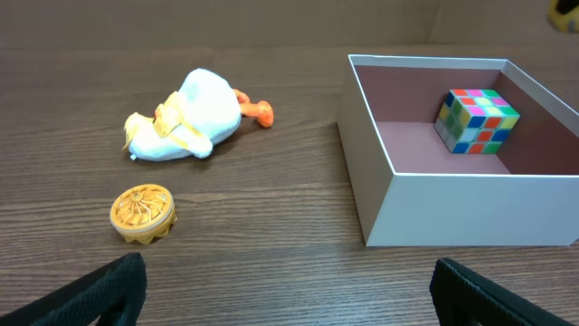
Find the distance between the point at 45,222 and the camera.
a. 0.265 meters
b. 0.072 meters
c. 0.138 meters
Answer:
a
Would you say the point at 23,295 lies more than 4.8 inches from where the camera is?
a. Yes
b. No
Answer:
a
